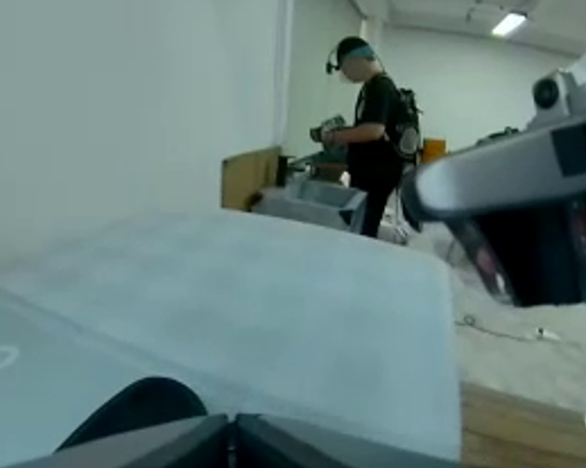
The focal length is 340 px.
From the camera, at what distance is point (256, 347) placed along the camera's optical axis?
33.0 cm

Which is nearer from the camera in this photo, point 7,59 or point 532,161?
point 532,161

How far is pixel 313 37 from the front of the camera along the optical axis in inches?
104.94

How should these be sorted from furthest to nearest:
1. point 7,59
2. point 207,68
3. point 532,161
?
point 207,68 → point 7,59 → point 532,161

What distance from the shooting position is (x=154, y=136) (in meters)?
0.974

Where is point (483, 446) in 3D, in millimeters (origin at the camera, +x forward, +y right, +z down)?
(1235, 829, 872)

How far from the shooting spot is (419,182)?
140mm

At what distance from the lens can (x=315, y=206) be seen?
1.615 meters

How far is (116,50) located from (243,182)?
89.3 centimetres

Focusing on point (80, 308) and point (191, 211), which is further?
point (191, 211)

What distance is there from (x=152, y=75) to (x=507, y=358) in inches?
88.55

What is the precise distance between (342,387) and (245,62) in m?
1.482

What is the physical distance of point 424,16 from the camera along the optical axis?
4249 mm

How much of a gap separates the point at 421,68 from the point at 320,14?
2.494 metres

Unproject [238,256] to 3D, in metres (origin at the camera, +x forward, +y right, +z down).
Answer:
(0.512, -0.082, 0.034)

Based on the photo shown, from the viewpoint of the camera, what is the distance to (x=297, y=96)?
2.559 m

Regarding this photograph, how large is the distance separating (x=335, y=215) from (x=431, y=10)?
420.9 centimetres

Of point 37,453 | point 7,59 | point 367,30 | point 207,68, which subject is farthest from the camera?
point 367,30

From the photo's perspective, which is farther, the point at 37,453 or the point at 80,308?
the point at 80,308

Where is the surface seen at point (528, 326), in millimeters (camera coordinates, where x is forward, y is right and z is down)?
(2132, 1631, 610)

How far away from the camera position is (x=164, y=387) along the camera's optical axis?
0.222 m

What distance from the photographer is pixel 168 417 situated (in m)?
0.217

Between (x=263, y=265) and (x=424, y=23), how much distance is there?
5.200m
